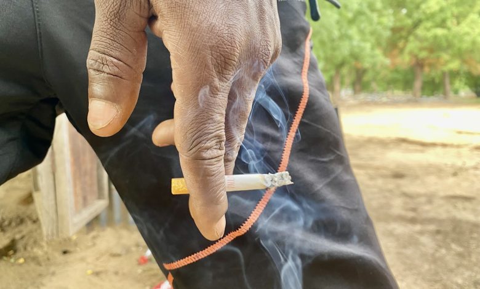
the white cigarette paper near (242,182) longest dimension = 70 mm
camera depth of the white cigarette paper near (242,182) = 298 mm
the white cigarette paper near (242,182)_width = 9 mm
